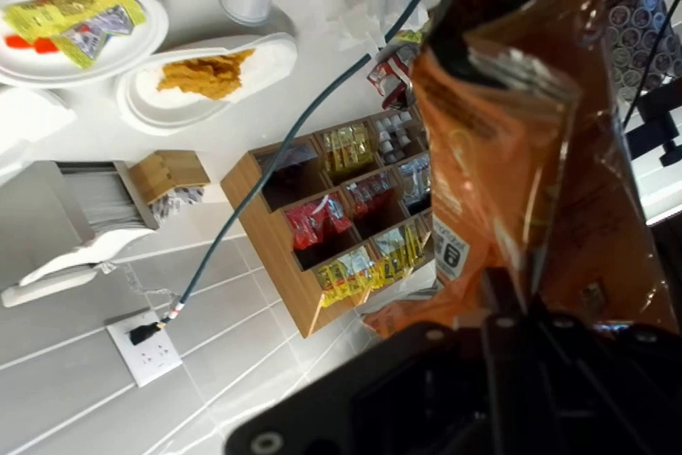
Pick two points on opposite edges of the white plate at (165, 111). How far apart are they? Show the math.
Actual span ~ 22.1 cm
Edge pixels: (119, 112), (293, 40)
Span in pixels = sqrt((293 - 119)**2 + (112 - 40)**2) = 188 px
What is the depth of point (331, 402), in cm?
9.5
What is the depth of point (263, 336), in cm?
123.2
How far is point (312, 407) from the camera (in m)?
0.094
